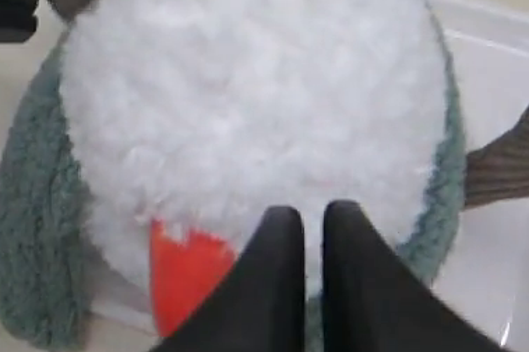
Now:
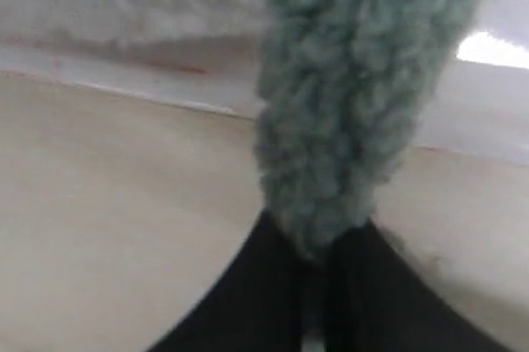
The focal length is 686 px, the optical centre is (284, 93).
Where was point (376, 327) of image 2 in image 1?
on the gripper
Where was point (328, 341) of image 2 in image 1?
on the gripper
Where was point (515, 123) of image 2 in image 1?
out of view
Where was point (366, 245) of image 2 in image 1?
on the gripper
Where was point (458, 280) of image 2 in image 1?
out of view
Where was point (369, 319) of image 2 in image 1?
on the gripper
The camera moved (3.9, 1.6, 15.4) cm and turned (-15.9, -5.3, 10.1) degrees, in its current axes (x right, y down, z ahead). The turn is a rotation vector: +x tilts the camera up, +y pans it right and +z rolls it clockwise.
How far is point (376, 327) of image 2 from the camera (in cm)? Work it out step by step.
In image 1: it moves with the camera, so can't triangulate
Estimated depth: about 7.6 cm
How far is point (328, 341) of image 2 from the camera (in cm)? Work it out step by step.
In image 1: it moves with the camera, so can't triangulate
Estimated depth: about 10.8 cm
